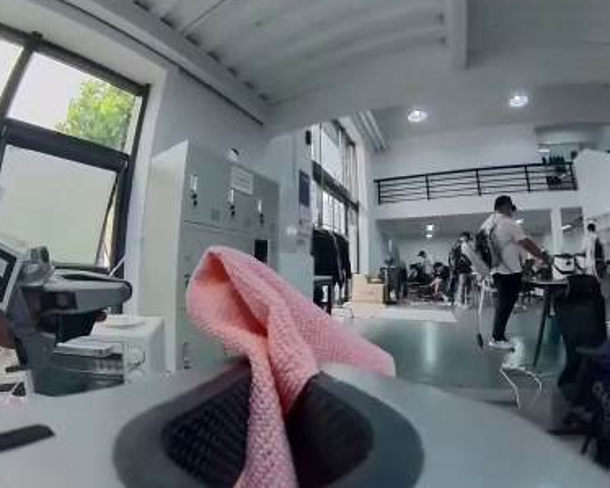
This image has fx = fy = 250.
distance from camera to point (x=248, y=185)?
Its depth is about 1.585 m.
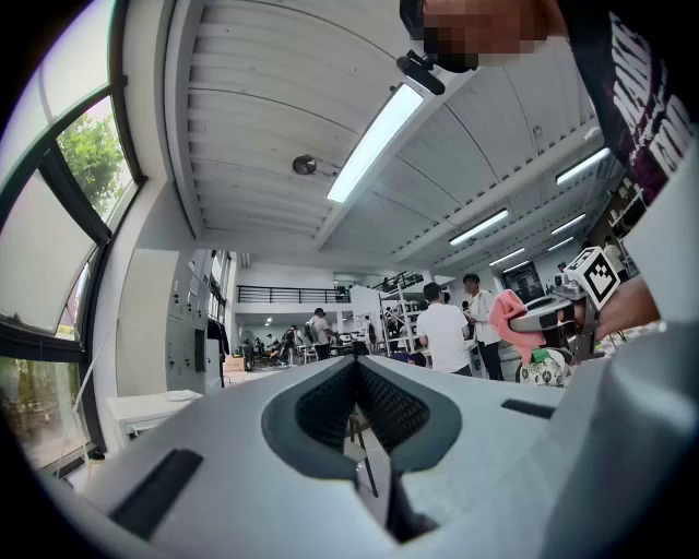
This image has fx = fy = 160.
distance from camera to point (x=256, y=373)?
Its depth is about 4.011 m.
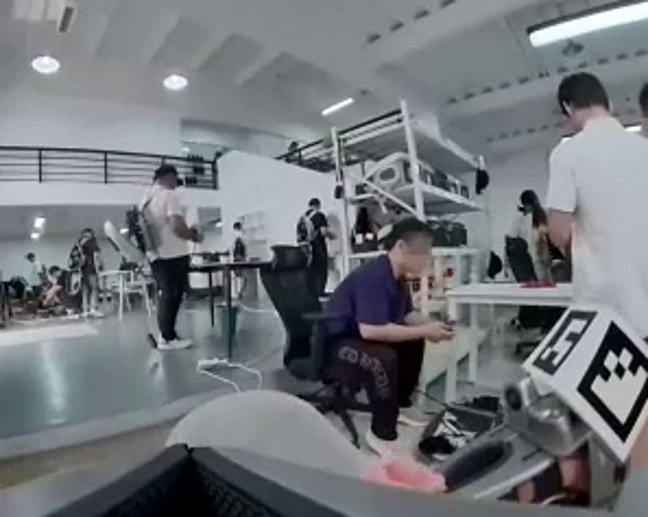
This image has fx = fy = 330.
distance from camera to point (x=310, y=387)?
Its depth is about 2.095 m.
